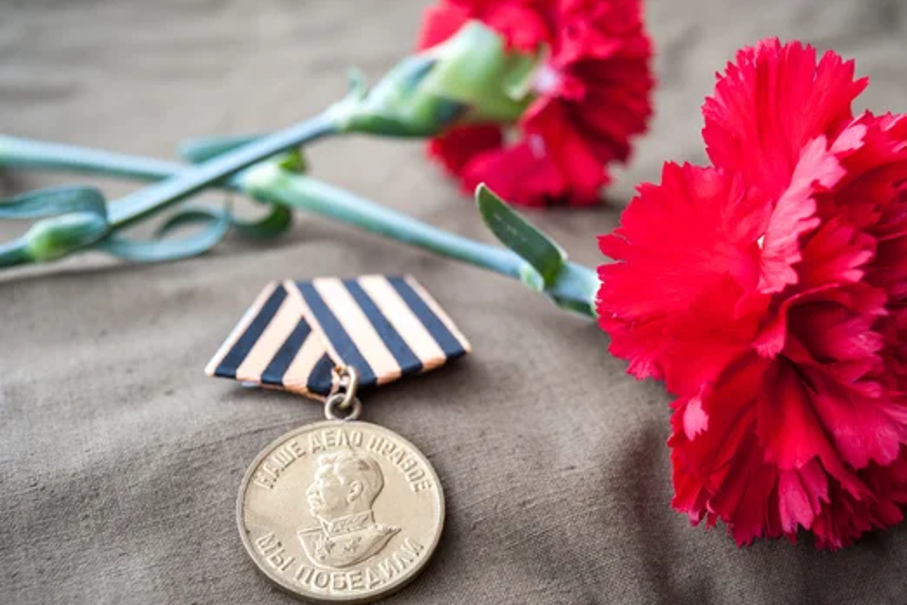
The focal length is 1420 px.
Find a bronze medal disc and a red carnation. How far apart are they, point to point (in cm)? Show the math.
Bronze medal disc: at (341, 511), depth ≈ 22.2 cm
Red carnation: at (800, 301), depth ≈ 20.6 cm
Gap across the image ≈ 7.6 cm
Depth gap = 22.2 - 20.6 = 1.6 cm
Total distance = √(gap across the image² + depth gap²) = √(7.6² + 1.6²) = 7.8 cm
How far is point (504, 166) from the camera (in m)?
0.314
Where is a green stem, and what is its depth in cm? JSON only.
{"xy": [214, 171], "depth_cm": 28.4}
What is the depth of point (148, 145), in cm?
33.9
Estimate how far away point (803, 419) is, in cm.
20.7
